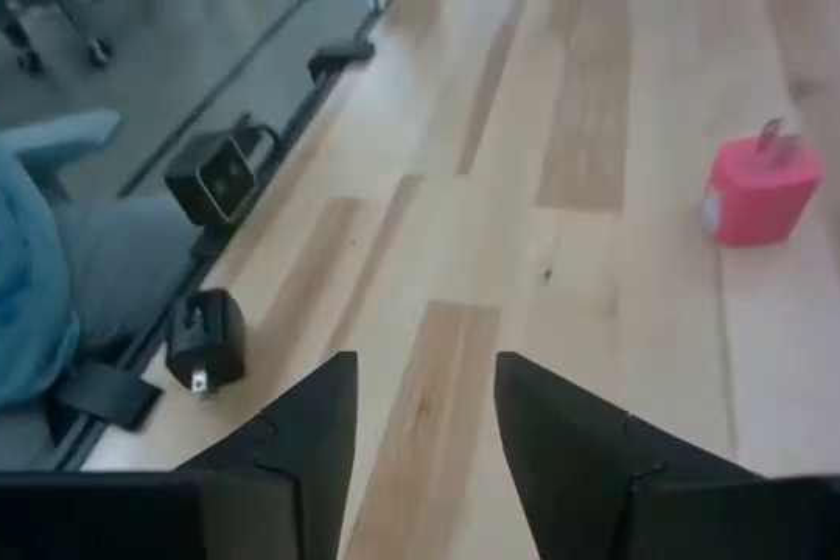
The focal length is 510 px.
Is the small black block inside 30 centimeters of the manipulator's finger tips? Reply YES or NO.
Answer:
YES
